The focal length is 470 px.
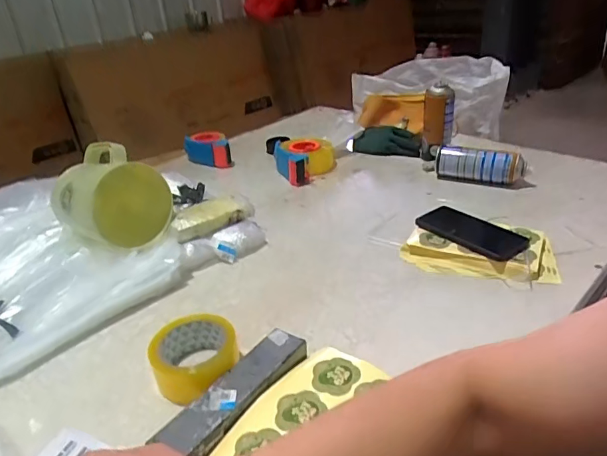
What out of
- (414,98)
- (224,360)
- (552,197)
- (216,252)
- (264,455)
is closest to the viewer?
(264,455)

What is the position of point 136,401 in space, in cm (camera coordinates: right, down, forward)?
(-19.6, 20.4, 55.1)

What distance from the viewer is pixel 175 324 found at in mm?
582

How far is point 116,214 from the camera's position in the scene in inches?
34.89

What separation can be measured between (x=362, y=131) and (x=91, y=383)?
87.8 centimetres

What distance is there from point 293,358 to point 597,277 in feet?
1.493

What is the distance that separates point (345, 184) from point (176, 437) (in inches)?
28.05

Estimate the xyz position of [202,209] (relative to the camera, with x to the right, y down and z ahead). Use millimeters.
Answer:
(-179, -32, 833)

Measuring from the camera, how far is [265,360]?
55.8cm

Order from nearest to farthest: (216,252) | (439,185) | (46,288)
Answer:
(46,288) < (216,252) < (439,185)

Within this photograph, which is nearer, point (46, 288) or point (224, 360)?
point (224, 360)

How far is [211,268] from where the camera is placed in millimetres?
787

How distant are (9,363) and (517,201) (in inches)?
35.73

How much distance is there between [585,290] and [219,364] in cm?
51.3

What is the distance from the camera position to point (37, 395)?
57.1 cm

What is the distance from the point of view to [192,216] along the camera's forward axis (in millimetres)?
824

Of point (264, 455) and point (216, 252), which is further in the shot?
point (216, 252)

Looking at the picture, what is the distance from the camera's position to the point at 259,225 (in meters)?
0.889

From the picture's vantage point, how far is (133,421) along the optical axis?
1.718 feet

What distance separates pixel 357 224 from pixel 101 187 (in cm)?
47.8

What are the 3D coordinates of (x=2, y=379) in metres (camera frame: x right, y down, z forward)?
(-0.381, 0.191, 0.594)

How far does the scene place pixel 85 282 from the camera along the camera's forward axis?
0.681 metres

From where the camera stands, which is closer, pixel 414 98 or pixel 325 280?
pixel 325 280
